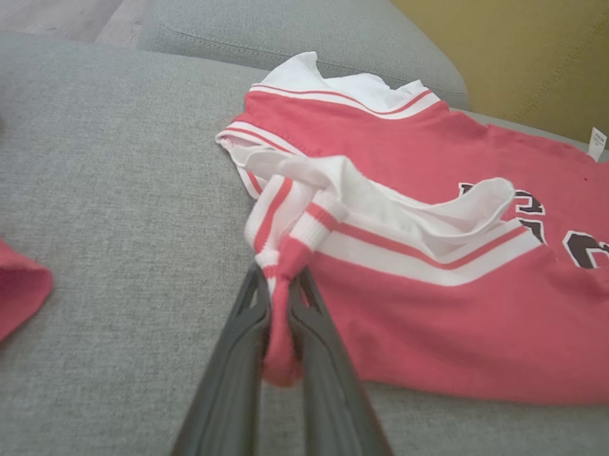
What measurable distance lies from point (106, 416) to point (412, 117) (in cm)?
27.1

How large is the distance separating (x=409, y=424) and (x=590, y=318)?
0.116m

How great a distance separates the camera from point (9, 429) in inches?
3.03

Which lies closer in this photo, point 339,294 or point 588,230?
point 339,294

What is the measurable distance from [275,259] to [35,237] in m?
0.102

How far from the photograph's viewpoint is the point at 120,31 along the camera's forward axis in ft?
3.506

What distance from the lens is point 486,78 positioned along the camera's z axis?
1.968 ft

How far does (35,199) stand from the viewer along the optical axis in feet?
0.409

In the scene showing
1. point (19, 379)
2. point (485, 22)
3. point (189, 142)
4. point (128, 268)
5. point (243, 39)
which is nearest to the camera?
point (19, 379)

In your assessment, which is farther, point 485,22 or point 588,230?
point 485,22

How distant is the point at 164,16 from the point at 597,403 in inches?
22.32

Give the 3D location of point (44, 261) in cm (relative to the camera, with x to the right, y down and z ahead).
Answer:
(-10.1, 1.3, 10.9)

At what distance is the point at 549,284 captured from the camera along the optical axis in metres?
0.161

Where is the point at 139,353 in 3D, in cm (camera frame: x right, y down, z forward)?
(-5.7, 4.4, 10.0)

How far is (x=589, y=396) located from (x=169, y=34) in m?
0.526

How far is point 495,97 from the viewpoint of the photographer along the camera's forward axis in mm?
584

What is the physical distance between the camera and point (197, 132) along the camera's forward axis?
0.612ft

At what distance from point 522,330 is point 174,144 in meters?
0.195

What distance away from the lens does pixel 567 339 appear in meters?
0.145

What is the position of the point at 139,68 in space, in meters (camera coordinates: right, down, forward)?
(-0.127, -0.124, 0.231)

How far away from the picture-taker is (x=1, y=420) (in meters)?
0.077

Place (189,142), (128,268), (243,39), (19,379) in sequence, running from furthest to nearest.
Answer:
(243,39)
(189,142)
(128,268)
(19,379)

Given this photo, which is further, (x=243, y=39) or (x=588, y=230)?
(x=243, y=39)
